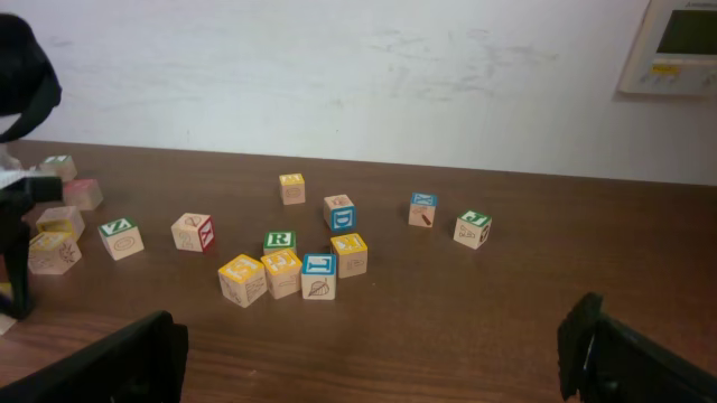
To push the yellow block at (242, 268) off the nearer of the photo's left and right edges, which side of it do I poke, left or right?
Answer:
right
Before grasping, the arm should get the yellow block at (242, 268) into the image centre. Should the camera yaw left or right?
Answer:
left
